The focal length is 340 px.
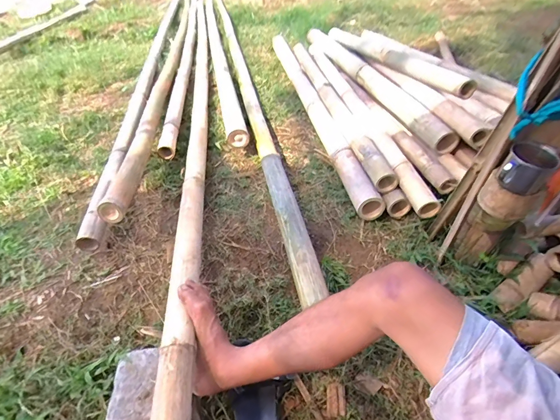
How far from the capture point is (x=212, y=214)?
1.105m

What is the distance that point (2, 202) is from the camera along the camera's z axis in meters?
1.243

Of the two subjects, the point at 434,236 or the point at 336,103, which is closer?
the point at 434,236

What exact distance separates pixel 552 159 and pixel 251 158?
0.917 meters

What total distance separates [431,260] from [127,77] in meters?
2.046

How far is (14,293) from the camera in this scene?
3.105 ft

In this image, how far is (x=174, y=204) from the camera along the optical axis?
1.161 metres

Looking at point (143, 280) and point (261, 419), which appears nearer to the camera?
point (261, 419)

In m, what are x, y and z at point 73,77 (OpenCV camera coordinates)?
(-1.294, -0.830, 2.160)

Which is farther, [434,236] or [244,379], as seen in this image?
[434,236]

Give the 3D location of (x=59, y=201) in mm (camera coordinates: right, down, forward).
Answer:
(-778, -28, 1215)

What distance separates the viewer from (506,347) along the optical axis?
47.2 centimetres

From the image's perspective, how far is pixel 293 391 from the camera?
0.775 metres

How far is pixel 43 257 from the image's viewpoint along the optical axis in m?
1.029

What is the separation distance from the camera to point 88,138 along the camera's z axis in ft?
5.035

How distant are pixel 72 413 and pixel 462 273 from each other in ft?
3.234

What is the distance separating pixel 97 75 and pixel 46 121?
62.7cm

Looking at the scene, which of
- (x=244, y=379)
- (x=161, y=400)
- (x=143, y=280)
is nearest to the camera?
(x=161, y=400)

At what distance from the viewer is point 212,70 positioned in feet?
6.628

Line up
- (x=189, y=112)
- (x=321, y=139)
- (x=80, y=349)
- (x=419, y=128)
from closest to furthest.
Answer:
(x=80, y=349)
(x=419, y=128)
(x=321, y=139)
(x=189, y=112)

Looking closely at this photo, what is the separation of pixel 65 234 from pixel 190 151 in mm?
483

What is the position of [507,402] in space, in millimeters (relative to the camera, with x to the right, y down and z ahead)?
(292, 248, 443)

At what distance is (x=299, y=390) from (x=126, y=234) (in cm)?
67.0
